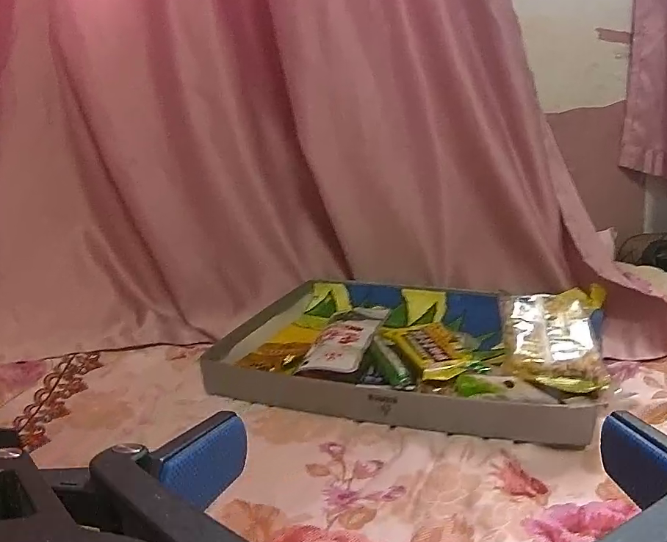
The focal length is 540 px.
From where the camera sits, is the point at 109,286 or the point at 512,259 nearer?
the point at 512,259

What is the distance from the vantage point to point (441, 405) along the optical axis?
0.408 metres

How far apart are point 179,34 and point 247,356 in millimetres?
399

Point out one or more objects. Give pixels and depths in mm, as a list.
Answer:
- snack tray (387, 405): 427 mm

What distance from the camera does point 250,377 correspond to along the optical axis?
0.481 meters

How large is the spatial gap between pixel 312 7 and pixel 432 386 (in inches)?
17.52

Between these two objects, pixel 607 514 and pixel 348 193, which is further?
pixel 348 193

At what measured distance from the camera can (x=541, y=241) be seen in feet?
1.954

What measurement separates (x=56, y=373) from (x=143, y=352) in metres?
0.106

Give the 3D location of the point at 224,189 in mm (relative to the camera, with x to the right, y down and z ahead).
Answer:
(-137, -101, 670)

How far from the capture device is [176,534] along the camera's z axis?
0.065m

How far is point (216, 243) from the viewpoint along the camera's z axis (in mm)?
686

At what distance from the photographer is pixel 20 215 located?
0.662 meters

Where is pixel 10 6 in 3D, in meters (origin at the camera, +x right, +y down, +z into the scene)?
(-0.488, -0.378, 0.633)

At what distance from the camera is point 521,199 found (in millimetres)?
599

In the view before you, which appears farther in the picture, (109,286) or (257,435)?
(109,286)

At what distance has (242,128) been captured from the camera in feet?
2.210

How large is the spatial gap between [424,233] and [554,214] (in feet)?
0.517
